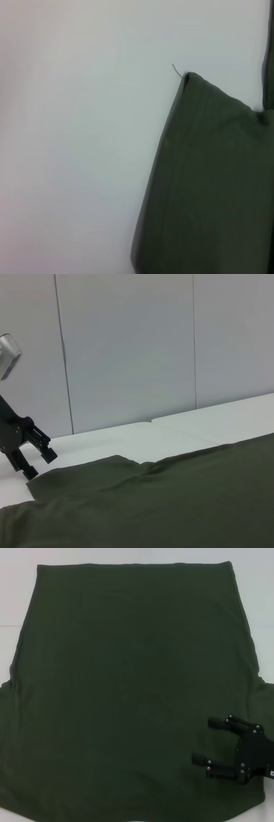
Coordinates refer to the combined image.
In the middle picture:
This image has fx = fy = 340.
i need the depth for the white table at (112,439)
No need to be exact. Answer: 78 centimeters
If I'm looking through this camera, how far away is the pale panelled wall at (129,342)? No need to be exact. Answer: 88 centimeters
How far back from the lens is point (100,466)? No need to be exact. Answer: 60 centimeters
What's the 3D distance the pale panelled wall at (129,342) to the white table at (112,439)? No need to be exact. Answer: 26 centimeters
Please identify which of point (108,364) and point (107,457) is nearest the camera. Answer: point (107,457)
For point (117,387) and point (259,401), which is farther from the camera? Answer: point (259,401)
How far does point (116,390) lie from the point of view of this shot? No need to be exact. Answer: 89 centimeters
